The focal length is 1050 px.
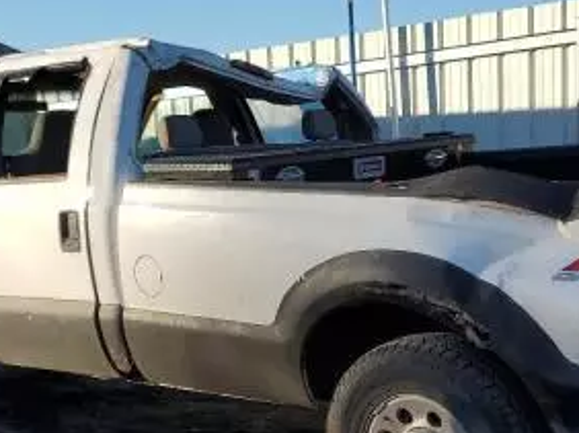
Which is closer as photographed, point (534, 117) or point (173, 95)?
point (173, 95)

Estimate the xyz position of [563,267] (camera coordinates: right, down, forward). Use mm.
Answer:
(865, 162, 3272)

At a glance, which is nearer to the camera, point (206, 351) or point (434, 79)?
point (206, 351)

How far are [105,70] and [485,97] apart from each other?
7.02m

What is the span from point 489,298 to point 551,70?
7.57 metres

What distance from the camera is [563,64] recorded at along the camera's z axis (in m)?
10.4

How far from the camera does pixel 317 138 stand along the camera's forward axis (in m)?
6.01

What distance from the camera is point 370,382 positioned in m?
3.73

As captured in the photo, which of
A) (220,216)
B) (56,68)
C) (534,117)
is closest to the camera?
(220,216)

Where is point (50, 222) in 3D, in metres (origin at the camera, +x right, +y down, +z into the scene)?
(-1.09, 0.03, 4.83)

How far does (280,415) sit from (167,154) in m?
2.15

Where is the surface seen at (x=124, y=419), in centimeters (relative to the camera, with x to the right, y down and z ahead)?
(-101, 125, 640)

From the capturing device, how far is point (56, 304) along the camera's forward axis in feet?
15.9

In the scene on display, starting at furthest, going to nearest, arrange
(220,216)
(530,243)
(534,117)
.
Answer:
(534,117), (220,216), (530,243)

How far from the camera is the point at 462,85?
11406 mm

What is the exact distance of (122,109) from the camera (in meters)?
4.71

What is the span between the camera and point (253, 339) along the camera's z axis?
4123mm

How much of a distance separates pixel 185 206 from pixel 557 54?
7.09 meters

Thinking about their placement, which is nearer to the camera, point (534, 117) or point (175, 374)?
point (175, 374)

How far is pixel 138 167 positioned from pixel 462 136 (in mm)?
2184

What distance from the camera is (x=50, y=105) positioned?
5258 millimetres

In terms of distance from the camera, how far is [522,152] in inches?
220

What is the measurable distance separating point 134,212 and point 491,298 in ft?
5.61
